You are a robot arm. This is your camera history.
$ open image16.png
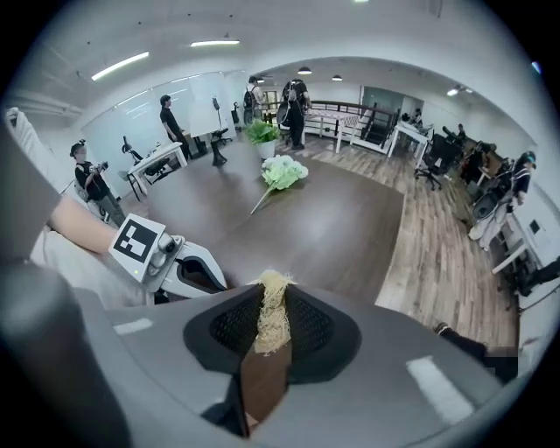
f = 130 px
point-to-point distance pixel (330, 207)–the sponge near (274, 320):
36.4 cm
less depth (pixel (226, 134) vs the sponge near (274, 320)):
the sponge near (274, 320)
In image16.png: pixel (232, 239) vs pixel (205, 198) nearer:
pixel (232, 239)
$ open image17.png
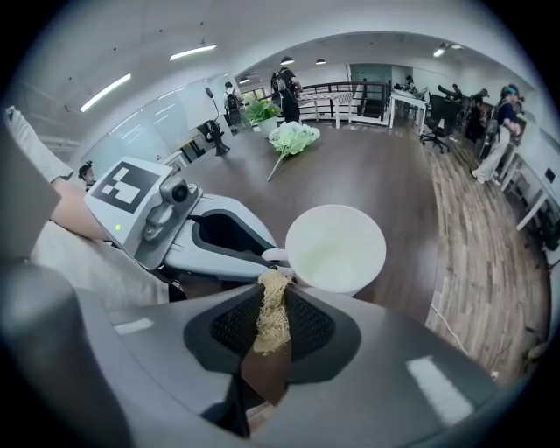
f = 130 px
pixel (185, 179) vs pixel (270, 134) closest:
pixel (270, 134)
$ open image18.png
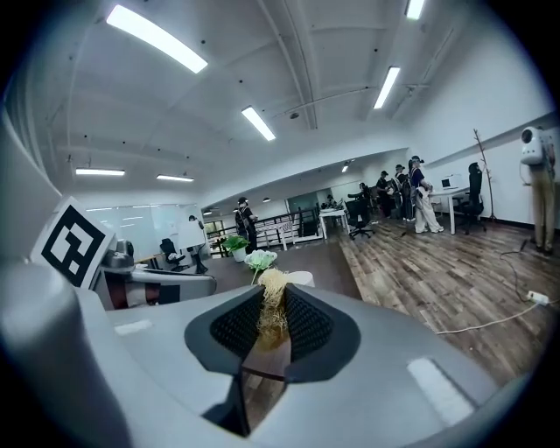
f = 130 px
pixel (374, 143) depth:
299.4 cm
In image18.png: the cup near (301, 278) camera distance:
30.1 cm
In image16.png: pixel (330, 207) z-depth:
39.7 cm
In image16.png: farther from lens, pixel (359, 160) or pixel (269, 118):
pixel (269, 118)
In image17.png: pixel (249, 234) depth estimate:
12.9 cm
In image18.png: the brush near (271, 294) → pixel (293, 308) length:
2.1 cm
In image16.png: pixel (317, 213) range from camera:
38.5 cm
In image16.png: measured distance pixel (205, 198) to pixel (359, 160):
276.4 cm
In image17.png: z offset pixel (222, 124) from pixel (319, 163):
330.9 cm
